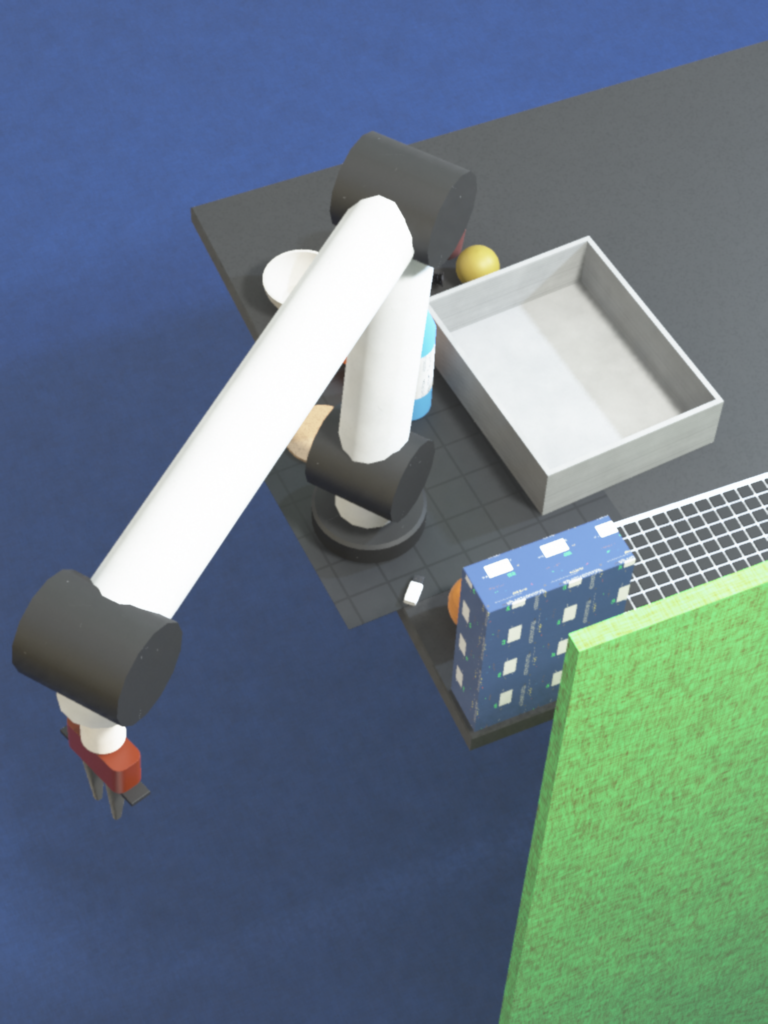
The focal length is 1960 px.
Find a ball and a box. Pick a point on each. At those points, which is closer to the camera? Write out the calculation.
Ball: at (476, 263), depth ≈ 252.6 cm
Box: at (533, 617), depth ≈ 203.0 cm
Depths: 203.0 < 252.6
Answer: box
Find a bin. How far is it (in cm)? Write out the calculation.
Pixel: (570, 374)
Opposite edges: (498, 271), (642, 471)
Span in the image = √((642 − 498)² + (471 − 271)²) = 246 px
Physical span ≈ 32.0 cm
Distance = focal length × physical span / span in the image = 1960 × 32.0 / 246 = 255.0 cm
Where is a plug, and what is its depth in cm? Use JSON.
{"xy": [414, 590], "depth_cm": 227.6}
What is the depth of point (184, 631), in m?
3.339
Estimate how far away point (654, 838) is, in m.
2.121
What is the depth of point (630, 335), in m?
2.506
